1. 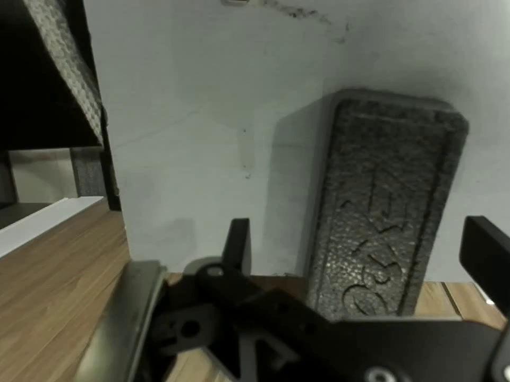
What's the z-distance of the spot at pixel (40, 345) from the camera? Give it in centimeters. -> 60.4cm
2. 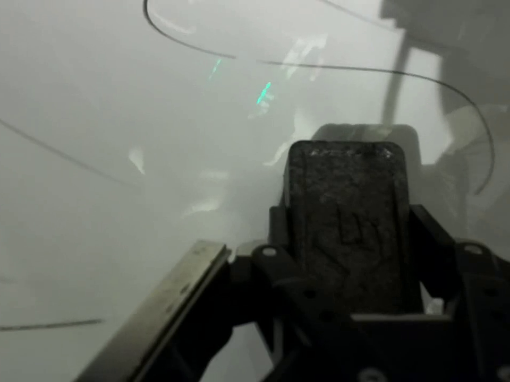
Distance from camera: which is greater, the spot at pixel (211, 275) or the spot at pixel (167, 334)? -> The spot at pixel (211, 275)
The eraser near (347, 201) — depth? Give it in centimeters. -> 15.3cm
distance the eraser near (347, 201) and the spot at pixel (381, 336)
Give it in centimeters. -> 7.0cm
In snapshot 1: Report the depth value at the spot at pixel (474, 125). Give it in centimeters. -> 17.1cm
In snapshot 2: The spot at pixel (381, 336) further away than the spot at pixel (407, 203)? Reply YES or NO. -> NO
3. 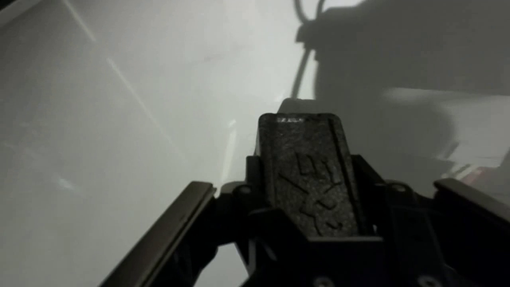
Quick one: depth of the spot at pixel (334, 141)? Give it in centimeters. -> 16.0cm
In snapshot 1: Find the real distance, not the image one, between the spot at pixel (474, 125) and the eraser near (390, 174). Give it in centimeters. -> 5.1cm
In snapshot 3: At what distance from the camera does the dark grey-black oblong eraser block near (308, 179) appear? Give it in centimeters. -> 14.3cm
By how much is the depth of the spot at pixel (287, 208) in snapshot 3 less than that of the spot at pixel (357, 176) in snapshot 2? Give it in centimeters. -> 2.6cm
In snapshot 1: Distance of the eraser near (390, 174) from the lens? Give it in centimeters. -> 15.9cm
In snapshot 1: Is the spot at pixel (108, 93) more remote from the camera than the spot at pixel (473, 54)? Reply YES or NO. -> YES
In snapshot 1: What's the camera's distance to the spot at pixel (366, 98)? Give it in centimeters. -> 15.5cm
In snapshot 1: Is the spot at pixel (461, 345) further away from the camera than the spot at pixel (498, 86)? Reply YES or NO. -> NO
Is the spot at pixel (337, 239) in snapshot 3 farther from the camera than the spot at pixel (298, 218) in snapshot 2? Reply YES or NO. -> NO
